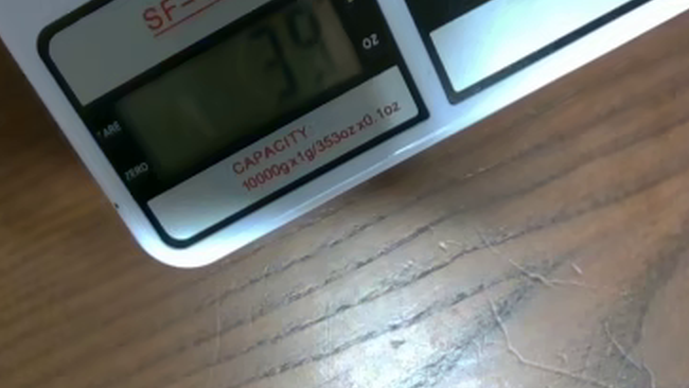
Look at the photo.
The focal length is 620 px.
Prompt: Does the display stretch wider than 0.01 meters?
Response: Yes.

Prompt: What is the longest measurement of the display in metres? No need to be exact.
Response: 0.05

